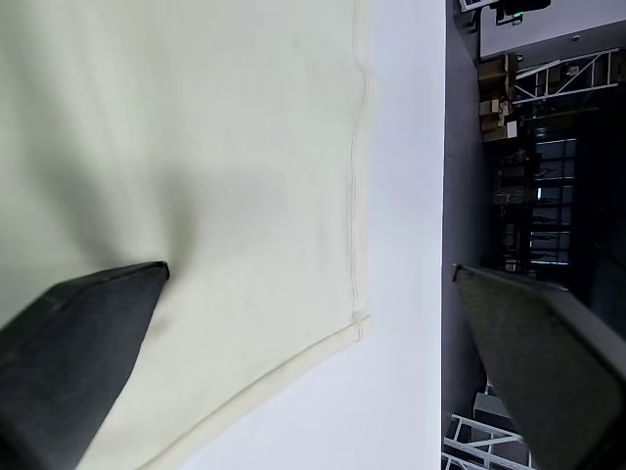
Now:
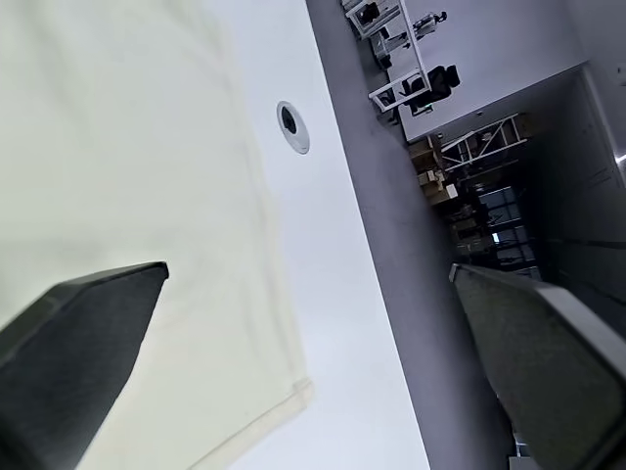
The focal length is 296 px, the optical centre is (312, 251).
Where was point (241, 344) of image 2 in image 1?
[314, 201]
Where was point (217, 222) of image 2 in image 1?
[310, 32]
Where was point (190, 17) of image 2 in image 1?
out of view
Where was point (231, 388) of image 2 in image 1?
[299, 246]
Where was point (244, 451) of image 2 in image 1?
[302, 315]
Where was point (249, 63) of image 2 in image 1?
out of view
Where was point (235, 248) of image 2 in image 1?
[323, 79]
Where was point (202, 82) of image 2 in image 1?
out of view
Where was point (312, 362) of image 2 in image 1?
[373, 250]
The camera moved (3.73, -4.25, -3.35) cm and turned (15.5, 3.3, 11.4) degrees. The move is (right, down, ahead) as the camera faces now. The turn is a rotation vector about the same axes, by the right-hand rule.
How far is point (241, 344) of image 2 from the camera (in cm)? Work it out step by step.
Match in image 1: (314, 201)
Lens distortion: small
Corrected for the turn = (314, 201) rotated by (-15.5, -3.3, -11.4) degrees = (295, 283)
Shift in y = 283 - 344 = -61 px
Pixels from centre = 283 - 251 = 32 px
Depth = (focal length * move down - pixels from centre * move ahead) / shift = (296 * (-4.25) - 32 * (-3.35)) / (-61) = (-1258 - (-107.2)) / (-61) = -1150.8 / (-61) = 18.9 cm
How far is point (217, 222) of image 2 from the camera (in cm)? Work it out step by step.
Match in image 1: (310, 32)
Lens distortion: small
Corrected for the turn = (310, 32) rotated by (-15.5, -3.3, -11.4) degrees = (264, 142)
Shift in y = 142 - 222 = -80 px
Pixels from centre = 142 - 251 = -109 px
Depth = (focal length * move down - pixels from centre * move ahead) / shift = (296 * (-4.25) - (-109) * (-3.35)) / (-80) = (-1258 - 365.15) / (-80) = -1623.15 / (-80) = 20.3 cm
